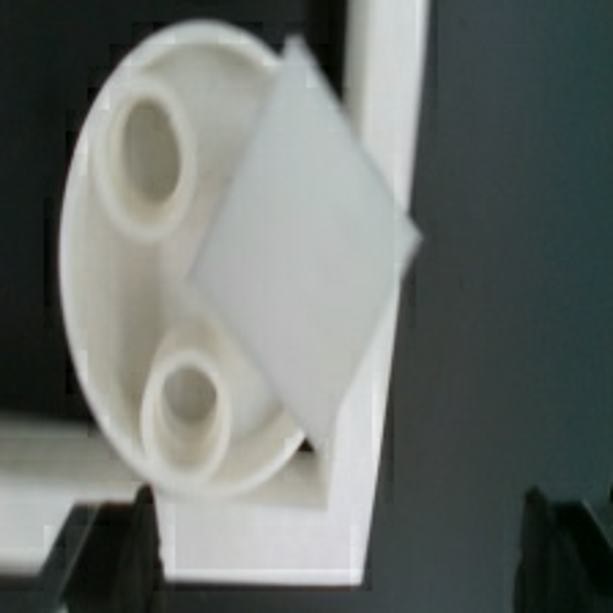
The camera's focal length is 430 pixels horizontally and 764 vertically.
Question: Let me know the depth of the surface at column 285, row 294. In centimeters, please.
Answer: Approximately 9.1 cm.

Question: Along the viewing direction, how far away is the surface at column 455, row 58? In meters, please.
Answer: I'd say 0.193 m.

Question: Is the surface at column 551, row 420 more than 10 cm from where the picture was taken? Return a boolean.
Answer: true

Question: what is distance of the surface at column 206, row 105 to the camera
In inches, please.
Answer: Roughly 6.4 in.

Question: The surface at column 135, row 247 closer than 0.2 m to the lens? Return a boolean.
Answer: true

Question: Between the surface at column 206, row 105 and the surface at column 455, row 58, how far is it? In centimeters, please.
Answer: Just about 11.0 cm.

